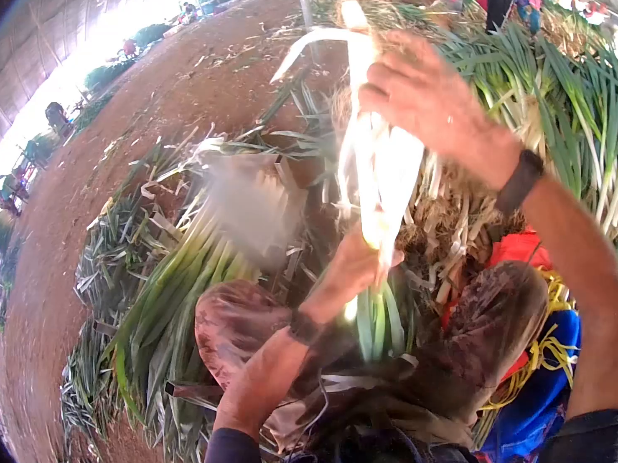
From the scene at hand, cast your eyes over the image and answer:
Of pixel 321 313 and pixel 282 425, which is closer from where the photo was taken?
pixel 321 313

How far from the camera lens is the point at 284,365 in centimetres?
30.8

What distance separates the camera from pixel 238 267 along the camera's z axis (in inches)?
24.62

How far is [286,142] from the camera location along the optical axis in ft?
4.101

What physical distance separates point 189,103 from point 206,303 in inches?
82.88

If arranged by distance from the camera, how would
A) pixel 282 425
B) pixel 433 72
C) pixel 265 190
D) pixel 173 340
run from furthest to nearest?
pixel 265 190 → pixel 173 340 → pixel 282 425 → pixel 433 72

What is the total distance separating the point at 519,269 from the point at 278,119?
4.556 feet

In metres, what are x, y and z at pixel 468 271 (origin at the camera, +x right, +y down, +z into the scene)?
(0.524, 0.132, 0.723)

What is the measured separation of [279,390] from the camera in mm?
306

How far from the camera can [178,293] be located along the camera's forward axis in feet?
1.901

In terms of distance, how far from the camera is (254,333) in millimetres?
409

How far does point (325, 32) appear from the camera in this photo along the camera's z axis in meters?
0.212

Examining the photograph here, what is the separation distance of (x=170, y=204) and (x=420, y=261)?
1.301 meters

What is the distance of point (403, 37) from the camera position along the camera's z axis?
0.171 metres

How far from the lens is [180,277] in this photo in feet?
1.957

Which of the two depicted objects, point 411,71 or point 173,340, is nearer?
point 411,71

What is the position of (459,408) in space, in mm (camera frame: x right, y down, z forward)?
(272, 336, 335)

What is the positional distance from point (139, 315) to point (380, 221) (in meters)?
0.601

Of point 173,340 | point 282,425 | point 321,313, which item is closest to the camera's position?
point 321,313

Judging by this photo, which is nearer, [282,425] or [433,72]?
[433,72]

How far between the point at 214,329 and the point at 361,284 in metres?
0.266

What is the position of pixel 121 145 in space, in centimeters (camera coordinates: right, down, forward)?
(-199.2, -89.3, 204.3)

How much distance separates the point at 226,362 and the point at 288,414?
154 millimetres
